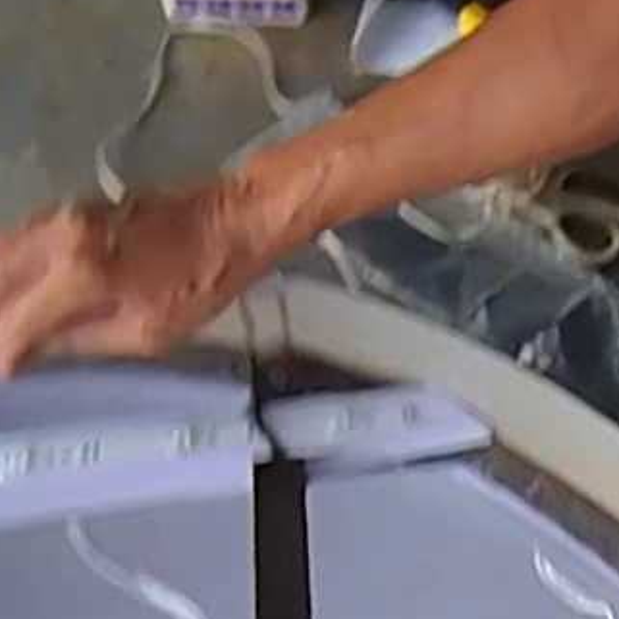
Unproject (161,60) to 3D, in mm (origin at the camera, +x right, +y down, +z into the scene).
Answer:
(-113, -190, 860)

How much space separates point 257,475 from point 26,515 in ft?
0.395

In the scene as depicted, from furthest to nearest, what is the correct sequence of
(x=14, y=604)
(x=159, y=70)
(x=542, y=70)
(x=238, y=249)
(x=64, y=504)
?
(x=159, y=70) > (x=14, y=604) > (x=64, y=504) > (x=238, y=249) > (x=542, y=70)

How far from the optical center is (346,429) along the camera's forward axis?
566 millimetres

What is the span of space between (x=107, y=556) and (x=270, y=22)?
1.523 ft

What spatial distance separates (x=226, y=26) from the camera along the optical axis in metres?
0.893

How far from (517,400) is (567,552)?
79mm

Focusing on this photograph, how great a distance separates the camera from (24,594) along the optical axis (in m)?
0.693

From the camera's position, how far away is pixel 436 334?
53.8cm

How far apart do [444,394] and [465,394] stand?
0.040 ft

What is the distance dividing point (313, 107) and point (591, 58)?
369 mm

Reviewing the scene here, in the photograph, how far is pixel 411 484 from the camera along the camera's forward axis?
22.52 inches

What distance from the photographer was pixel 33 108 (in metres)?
0.832

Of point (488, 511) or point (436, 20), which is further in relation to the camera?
point (436, 20)

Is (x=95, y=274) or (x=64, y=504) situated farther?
(x=64, y=504)

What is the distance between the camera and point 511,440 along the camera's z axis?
1.856 ft

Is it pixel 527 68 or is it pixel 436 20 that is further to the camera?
pixel 436 20

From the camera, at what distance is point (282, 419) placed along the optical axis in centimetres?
56.7

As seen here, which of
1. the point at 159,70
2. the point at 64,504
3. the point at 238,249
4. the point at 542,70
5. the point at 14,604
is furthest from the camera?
the point at 159,70

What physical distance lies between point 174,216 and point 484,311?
23.9 cm

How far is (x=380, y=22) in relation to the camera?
0.859 m

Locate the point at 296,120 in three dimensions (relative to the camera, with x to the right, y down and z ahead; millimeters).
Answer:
(-10, -137, 811)

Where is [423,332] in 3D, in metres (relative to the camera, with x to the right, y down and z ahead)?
(0.055, 0.011, 0.542)
